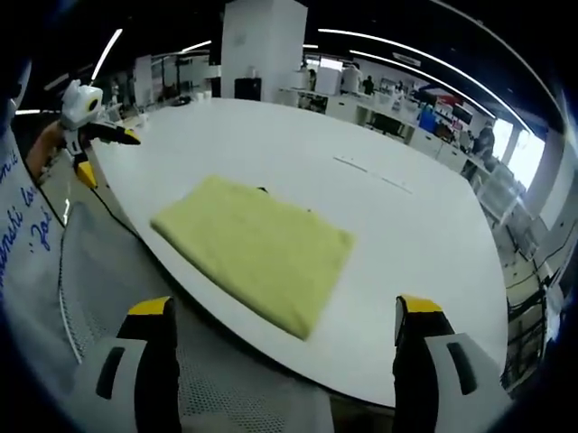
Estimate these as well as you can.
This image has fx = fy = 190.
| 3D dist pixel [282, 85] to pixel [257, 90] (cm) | 48.7 |
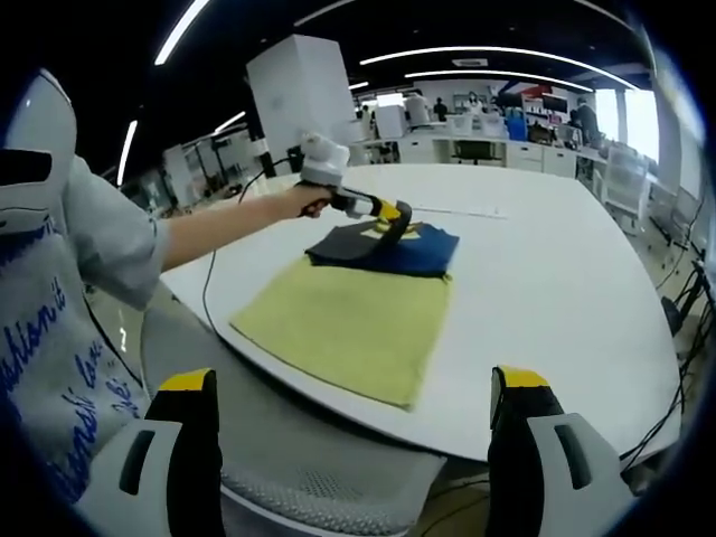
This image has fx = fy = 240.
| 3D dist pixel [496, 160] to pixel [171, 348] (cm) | 364.2 |
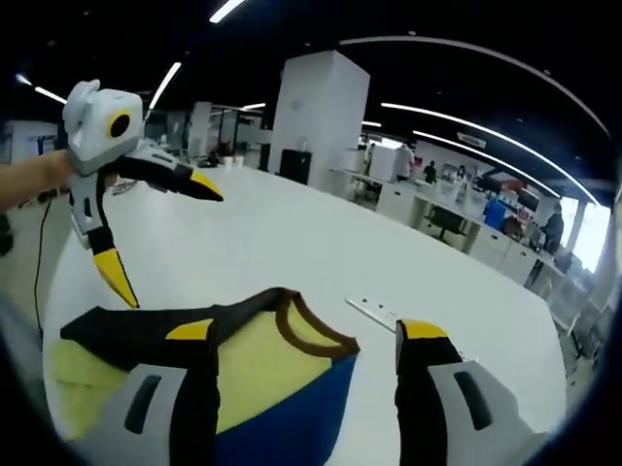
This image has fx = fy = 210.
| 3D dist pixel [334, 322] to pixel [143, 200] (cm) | 82.7 |
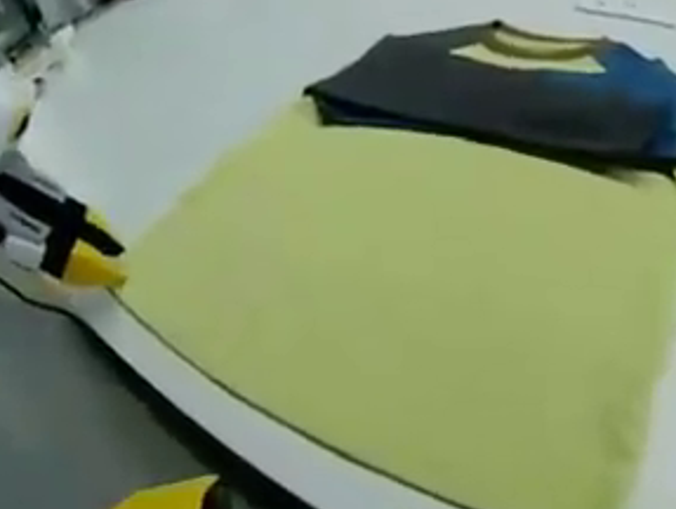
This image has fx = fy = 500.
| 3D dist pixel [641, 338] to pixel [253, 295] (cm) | 22.0 |
